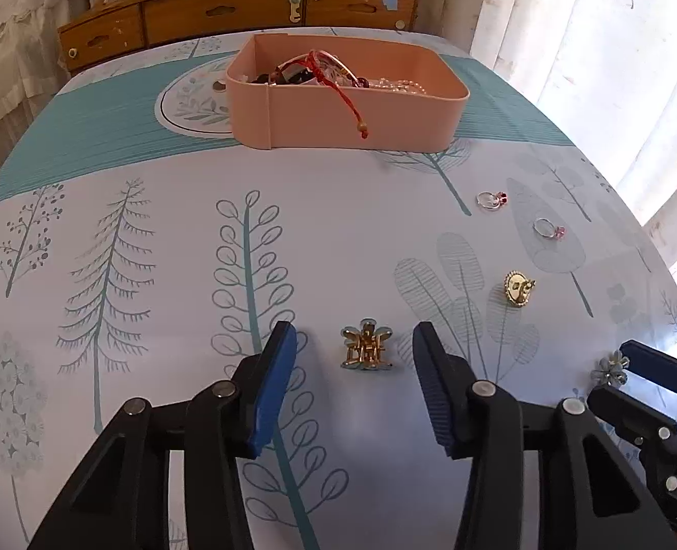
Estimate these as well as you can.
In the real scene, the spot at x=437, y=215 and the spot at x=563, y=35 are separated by 520 millimetres, point to point.
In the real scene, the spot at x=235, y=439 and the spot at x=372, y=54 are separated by 350 millimetres, point to point.
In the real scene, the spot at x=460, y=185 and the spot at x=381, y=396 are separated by 164 millimetres, point to point.
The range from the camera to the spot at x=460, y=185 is 217 millimetres.
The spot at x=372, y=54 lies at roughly 275 millimetres from the camera.
